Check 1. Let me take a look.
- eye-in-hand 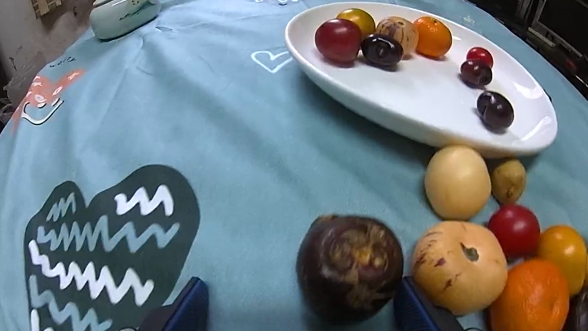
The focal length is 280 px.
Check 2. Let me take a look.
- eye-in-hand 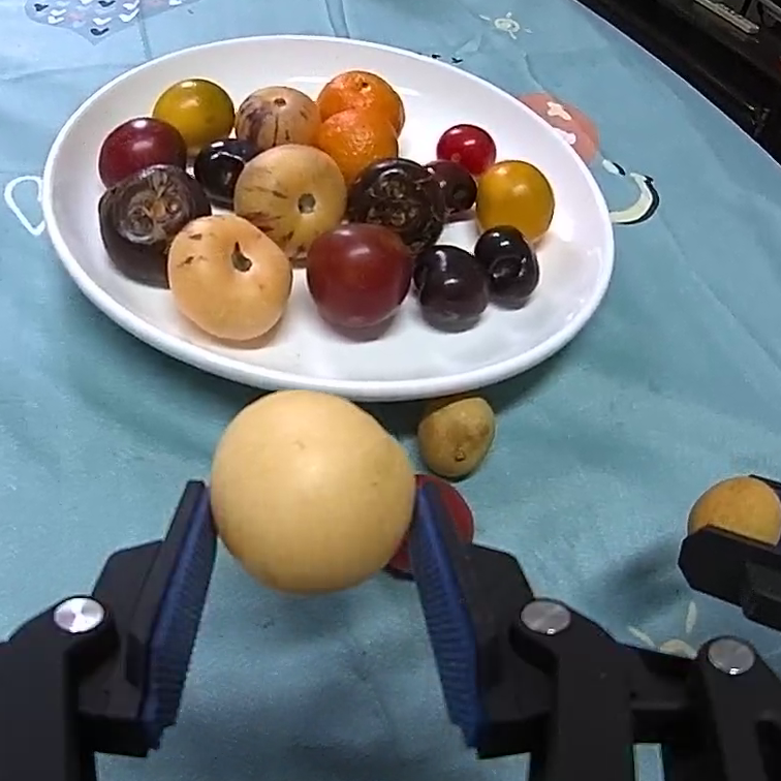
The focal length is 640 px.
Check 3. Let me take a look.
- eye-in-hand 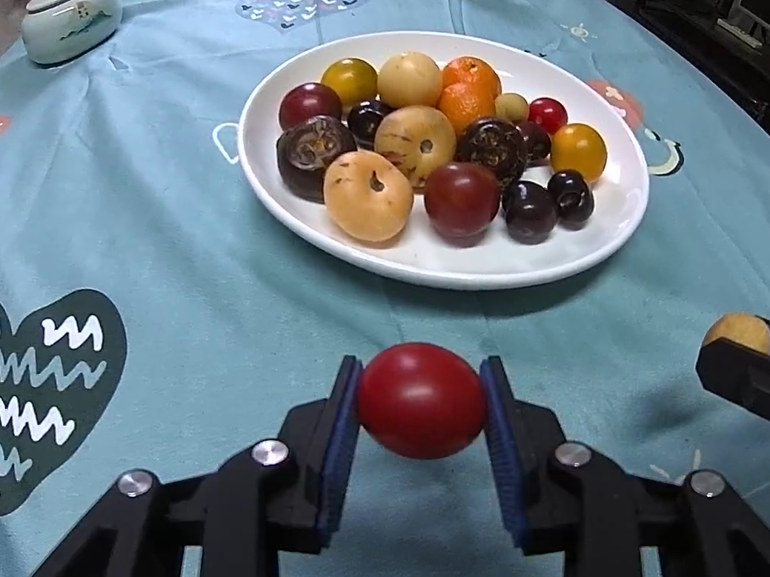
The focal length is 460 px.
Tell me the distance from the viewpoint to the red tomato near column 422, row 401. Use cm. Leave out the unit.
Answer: 9.9
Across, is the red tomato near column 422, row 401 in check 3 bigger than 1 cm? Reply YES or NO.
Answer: YES
